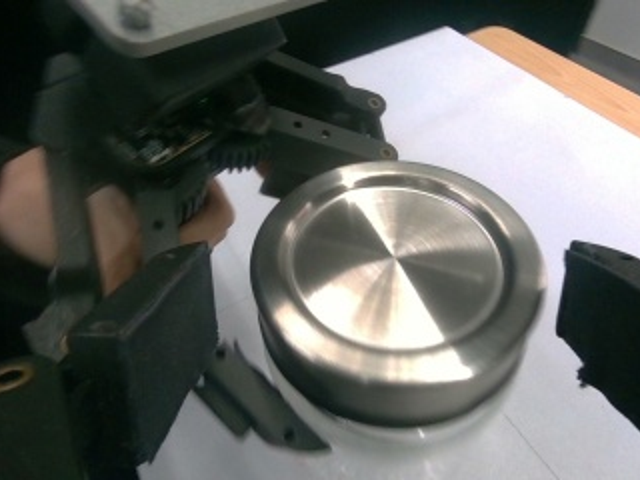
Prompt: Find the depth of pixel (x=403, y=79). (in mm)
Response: 497 mm

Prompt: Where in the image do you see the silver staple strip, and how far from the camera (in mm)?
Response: Not visible

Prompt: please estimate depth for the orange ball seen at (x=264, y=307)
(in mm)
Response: Not in frame

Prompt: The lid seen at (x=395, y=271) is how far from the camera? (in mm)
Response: 111 mm

